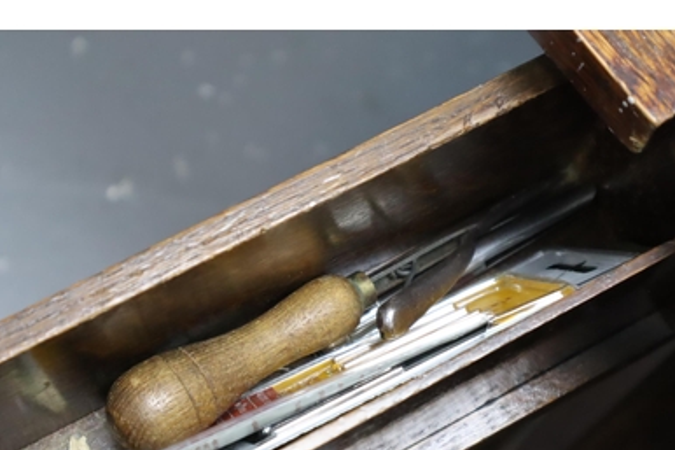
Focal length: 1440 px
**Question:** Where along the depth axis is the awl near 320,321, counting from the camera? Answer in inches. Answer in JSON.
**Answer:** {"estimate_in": 20.3}

